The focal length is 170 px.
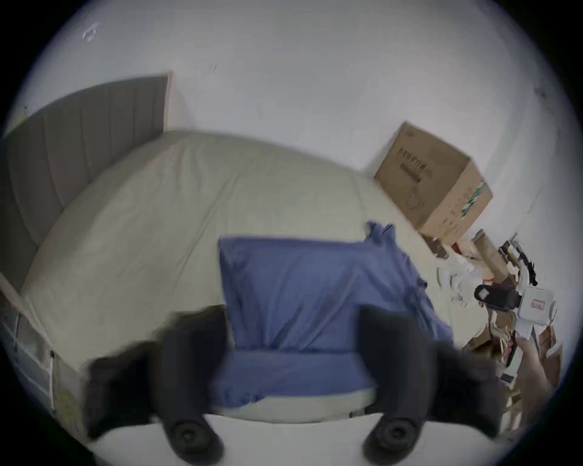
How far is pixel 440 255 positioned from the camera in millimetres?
696

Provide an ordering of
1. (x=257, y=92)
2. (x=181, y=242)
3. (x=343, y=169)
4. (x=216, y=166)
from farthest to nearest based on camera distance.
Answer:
(x=343, y=169), (x=257, y=92), (x=216, y=166), (x=181, y=242)

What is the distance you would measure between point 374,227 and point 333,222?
0.17 meters

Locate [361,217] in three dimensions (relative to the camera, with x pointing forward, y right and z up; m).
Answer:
(0.632, 0.269, 0.063)

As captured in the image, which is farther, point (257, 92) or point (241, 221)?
point (257, 92)

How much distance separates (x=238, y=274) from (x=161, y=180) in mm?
415

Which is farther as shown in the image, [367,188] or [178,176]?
[367,188]

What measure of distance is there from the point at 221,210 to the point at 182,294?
24.0 cm

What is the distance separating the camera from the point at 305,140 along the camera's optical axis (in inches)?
38.94

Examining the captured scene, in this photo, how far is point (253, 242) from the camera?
0.35 m

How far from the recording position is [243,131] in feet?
2.98

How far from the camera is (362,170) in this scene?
3.795 feet

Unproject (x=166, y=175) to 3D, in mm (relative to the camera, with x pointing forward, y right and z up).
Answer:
(448, -408, 190)

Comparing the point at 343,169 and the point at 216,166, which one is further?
the point at 343,169

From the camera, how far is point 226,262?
12.47 inches

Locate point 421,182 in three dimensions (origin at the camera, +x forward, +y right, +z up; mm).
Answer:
(765, 731, 291)

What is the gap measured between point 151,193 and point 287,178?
480mm

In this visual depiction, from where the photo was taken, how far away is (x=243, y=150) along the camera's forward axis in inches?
29.26

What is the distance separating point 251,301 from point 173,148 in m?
0.75

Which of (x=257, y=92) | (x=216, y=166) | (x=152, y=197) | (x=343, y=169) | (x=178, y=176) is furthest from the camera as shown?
(x=343, y=169)

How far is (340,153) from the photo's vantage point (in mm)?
1060

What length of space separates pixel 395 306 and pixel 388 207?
64.3 cm

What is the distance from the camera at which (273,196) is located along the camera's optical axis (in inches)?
21.02
